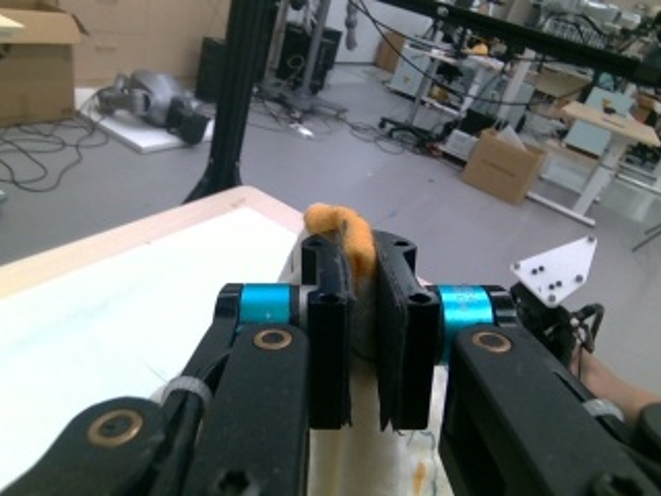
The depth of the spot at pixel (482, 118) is 11.2ft.
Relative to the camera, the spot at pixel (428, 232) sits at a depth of 7.6ft.
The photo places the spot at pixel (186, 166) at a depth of 7.3ft.
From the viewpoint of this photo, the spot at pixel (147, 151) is 7.4ft away.
